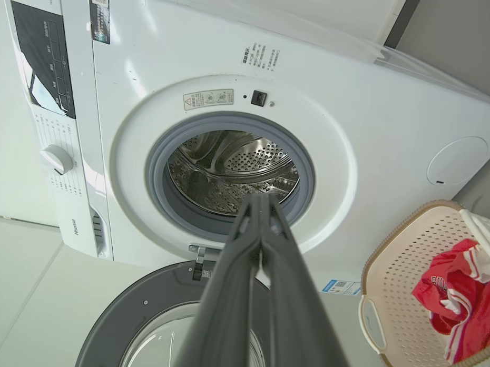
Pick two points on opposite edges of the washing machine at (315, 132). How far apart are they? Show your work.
Real size ≈ 82.4 cm
Edge pixels: (50, 188), (489, 97)
Apparent size = √((489 - 50)² + (188 - 97)²) = 448 px
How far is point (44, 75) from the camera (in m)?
0.377
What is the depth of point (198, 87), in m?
0.397
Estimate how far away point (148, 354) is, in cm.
51.5
